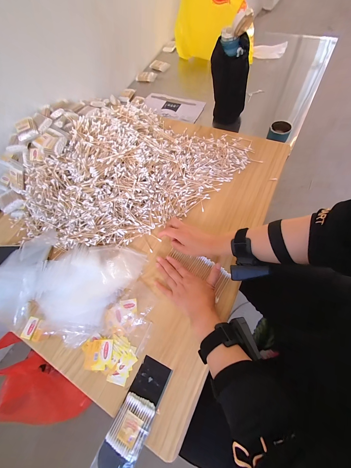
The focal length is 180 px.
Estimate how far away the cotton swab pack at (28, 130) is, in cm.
54.5
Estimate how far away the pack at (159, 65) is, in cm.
92.3
